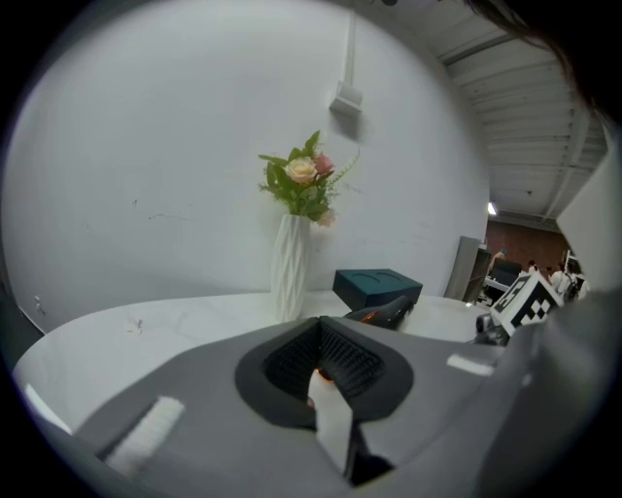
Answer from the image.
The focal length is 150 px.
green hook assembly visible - No.
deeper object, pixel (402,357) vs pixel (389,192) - Pixel (389,192).
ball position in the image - No ball in this image.
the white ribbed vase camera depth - 239 millimeters.
